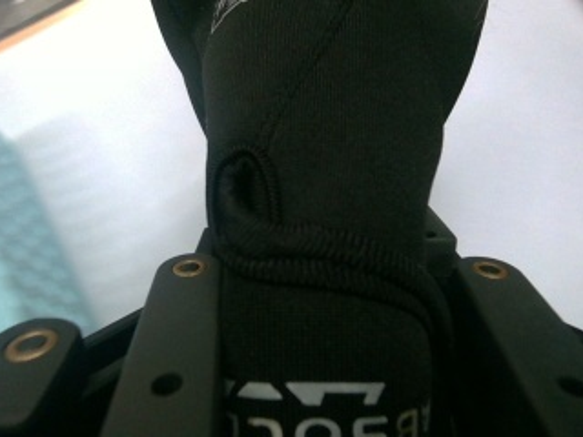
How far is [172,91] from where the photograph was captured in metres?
0.278

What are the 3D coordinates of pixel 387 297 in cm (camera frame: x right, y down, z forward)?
(1.6, 1.3, 6.7)

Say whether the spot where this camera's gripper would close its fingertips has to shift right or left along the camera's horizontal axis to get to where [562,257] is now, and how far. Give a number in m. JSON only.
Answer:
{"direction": "right", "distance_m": 0.138}

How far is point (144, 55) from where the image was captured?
0.964 ft

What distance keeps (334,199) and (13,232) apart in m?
0.175

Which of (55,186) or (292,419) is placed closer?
(292,419)

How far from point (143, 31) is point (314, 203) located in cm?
29.7

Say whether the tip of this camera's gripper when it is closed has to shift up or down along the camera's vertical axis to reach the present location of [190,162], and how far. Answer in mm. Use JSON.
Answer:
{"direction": "up", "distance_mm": 38}

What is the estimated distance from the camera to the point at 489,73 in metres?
0.267

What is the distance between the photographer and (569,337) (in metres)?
0.062

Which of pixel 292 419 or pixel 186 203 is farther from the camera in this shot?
pixel 186 203

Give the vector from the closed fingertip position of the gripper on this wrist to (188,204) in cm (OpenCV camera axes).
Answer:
(-7.3, -1.0, 13.0)

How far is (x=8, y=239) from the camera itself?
6.74 inches

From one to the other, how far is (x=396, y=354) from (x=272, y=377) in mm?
20

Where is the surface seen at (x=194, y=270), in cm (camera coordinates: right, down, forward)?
(-2.0, 1.1, 8.2)

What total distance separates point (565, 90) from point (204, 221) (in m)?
0.248

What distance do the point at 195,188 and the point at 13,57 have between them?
19.3cm

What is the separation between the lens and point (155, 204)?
9.54 inches

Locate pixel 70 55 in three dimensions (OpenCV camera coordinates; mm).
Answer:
(-168, -123, 297)

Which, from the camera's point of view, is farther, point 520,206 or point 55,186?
point 55,186

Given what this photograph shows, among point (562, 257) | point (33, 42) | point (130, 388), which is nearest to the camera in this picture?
point (130, 388)

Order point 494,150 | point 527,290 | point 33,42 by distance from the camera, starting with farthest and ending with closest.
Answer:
point 33,42 > point 494,150 > point 527,290

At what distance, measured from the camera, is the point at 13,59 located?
11.76 inches

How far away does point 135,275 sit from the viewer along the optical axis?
8.82 inches

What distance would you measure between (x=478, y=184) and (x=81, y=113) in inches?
10.48

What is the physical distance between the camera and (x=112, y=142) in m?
0.263

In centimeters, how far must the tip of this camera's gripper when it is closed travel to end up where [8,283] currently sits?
12.5
